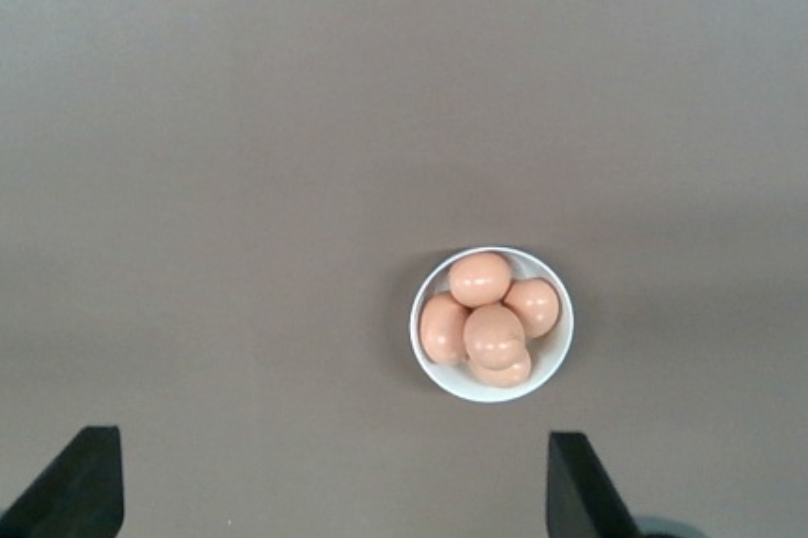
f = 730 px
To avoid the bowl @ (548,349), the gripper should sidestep left.
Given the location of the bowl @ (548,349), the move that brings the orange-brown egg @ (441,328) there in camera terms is 81 mm to the right, 19 mm down and 19 mm forward.
